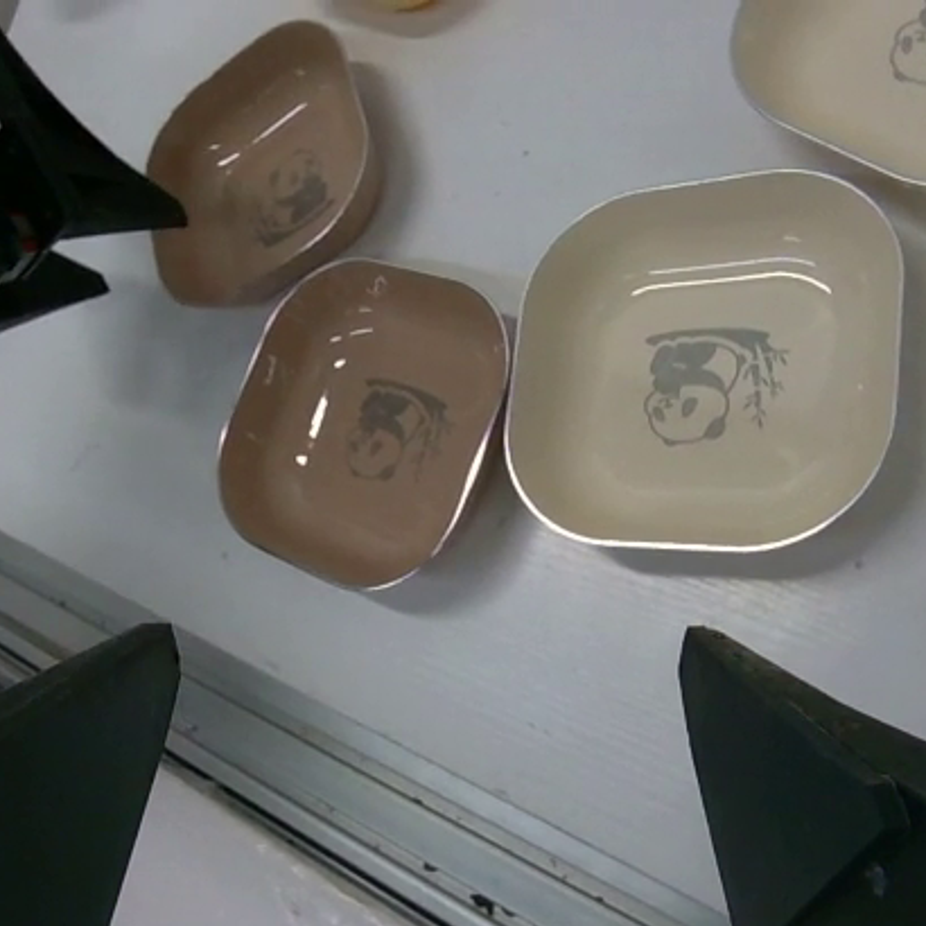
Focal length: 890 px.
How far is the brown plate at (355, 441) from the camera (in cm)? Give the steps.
True span ≈ 14.6 cm
Edge pixels: (308, 569), (421, 274)
Span in the image = √((421 − 308)² + (569 − 274)²) = 316 px
Depth = focal length × true span ÷ span in the image = 890 × 14.6 ÷ 316 = 41.1 cm
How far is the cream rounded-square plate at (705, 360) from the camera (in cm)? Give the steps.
True span ≈ 14.3 cm
Edge pixels: (696, 550), (711, 182)
Span in the image = √((711 − 696)² + (550 − 182)²) = 368 px
Depth = focal length × true span ÷ span in the image = 890 × 14.3 ÷ 368 = 34.6 cm
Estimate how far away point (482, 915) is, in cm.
37.0
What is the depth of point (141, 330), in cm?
53.3
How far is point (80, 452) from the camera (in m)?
0.541
